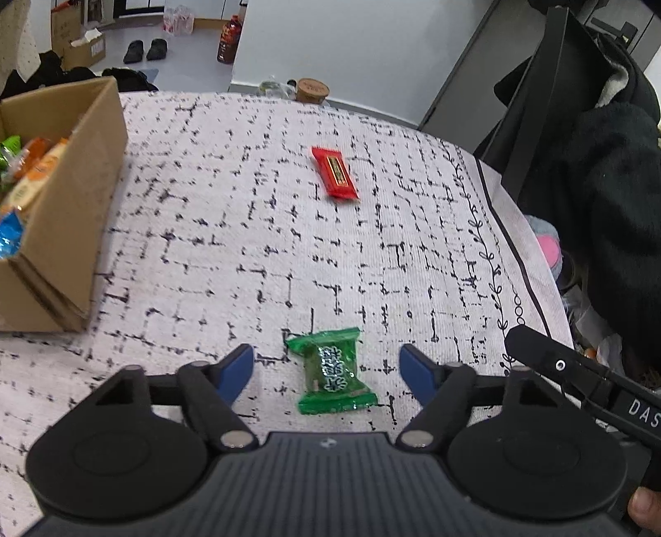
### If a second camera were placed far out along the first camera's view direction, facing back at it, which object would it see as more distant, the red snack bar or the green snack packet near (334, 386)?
The green snack packet.

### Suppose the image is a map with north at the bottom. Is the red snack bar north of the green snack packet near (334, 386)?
No.

